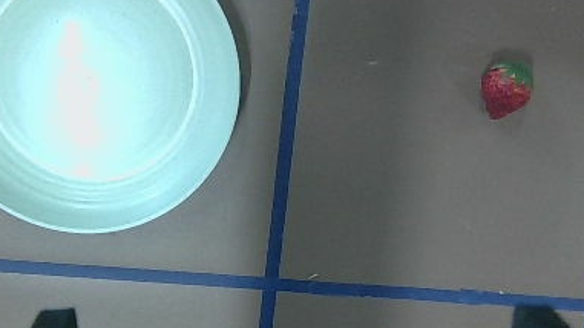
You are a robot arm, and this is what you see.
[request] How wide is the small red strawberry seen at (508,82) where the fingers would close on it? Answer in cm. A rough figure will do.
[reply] About 3 centimeters.
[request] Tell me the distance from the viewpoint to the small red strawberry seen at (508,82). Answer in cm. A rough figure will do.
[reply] Close to 45 centimeters.
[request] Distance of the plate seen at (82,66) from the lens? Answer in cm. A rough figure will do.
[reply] Looks like 46 centimeters.
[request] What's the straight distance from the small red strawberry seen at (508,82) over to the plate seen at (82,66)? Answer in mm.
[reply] Around 271 millimeters.
